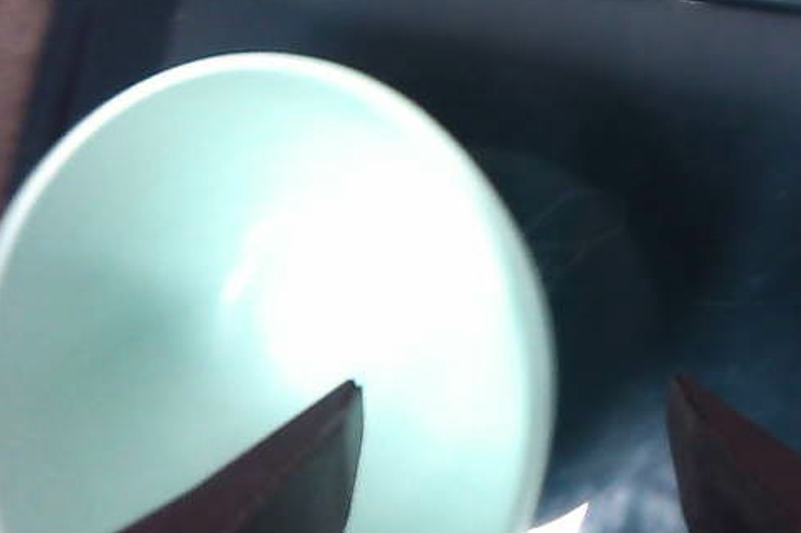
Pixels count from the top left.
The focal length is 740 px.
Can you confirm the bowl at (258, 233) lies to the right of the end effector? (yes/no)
No
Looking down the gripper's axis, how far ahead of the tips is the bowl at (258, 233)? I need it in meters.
0.066 m
